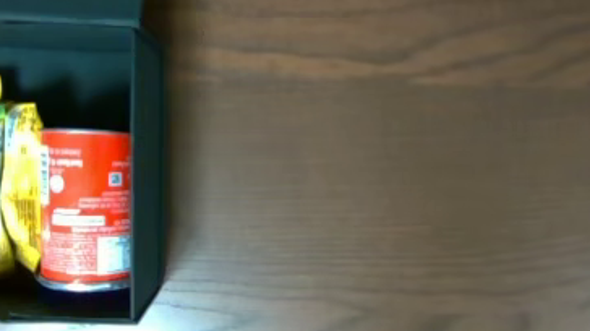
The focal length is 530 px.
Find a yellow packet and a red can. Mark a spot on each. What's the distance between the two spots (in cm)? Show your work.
Yellow packet: pixel (20, 176), depth ~ 34.8 cm
Red can: pixel (85, 159), depth ~ 32.9 cm
Gap across the image ~ 5.2 cm
Depth gap = 34.8 - 32.9 = 1.9 cm
Total distance = sqrt(gap across the image**2 + depth gap**2) = sqrt(5.2**2 + 1.9**2) = 5.5 cm
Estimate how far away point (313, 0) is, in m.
0.386
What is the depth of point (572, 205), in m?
0.417
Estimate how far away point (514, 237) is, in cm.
41.7
